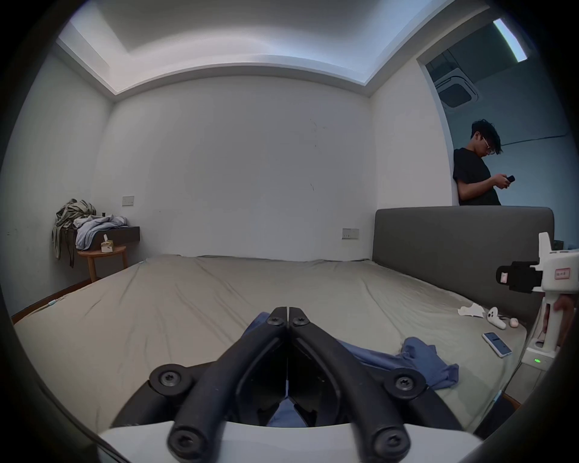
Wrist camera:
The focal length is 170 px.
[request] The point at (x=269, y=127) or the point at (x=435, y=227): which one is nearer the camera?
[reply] the point at (x=435, y=227)
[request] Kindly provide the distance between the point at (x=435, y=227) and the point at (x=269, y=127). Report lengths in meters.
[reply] 1.53m
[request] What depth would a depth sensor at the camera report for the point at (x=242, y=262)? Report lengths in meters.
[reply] 1.30m
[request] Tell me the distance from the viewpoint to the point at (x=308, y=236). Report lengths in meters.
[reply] 1.48m
